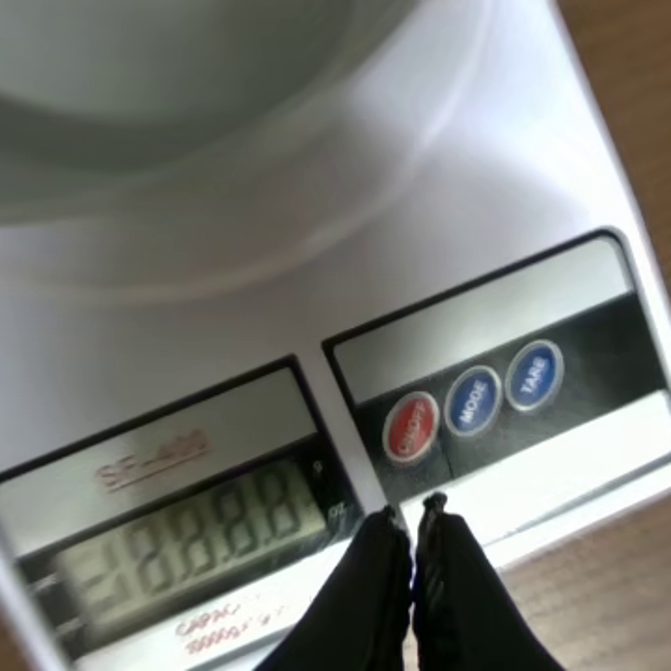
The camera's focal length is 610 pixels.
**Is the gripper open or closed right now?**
The gripper looks closed, with its tips nearly touching.

**For a two-finger grasp, how wide is the red button @ x=412, y=427? (in m)**
0.011

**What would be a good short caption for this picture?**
Gripper over a device's buttons

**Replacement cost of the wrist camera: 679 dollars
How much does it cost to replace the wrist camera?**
Replacing the wrist camera costs 679 dollars.

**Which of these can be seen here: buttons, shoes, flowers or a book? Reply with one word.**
Buttons

